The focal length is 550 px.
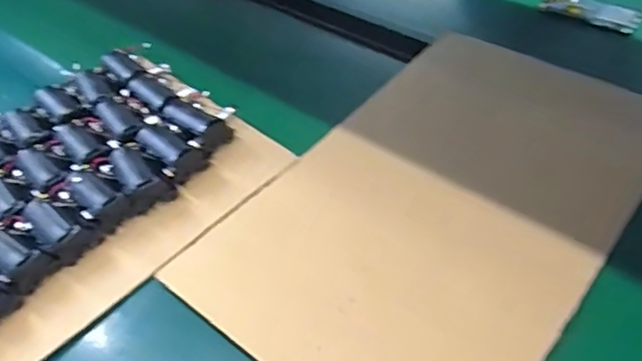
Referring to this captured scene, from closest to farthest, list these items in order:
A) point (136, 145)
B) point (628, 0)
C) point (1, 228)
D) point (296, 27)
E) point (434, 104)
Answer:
point (1, 228), point (136, 145), point (434, 104), point (628, 0), point (296, 27)

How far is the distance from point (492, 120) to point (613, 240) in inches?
6.82

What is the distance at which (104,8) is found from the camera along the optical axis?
1.40 meters

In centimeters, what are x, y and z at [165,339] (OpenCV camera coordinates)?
(-13.4, 13.7, 46.4)

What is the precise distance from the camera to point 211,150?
0.60m

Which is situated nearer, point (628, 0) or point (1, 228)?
point (1, 228)

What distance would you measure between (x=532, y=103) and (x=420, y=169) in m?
0.14

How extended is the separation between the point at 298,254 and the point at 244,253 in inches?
2.04

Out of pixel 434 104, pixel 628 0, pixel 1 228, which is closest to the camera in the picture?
pixel 1 228

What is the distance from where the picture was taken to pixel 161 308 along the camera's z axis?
484mm

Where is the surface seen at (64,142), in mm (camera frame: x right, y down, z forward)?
(-282, -42, 586)

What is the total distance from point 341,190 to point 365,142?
70 millimetres

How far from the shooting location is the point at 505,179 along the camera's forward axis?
58.9 cm

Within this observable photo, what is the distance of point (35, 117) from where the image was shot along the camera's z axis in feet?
2.02

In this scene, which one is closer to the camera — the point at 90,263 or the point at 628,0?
the point at 90,263

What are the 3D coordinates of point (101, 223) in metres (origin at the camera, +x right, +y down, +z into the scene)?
(-0.218, 0.042, 0.529)

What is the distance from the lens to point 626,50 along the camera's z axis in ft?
2.55

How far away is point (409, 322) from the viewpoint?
48.0 cm

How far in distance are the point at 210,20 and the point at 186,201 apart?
1.05 metres

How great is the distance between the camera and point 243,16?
4.787 feet

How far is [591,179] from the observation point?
0.56m

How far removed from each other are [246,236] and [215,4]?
3.611 feet

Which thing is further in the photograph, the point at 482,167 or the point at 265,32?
the point at 265,32
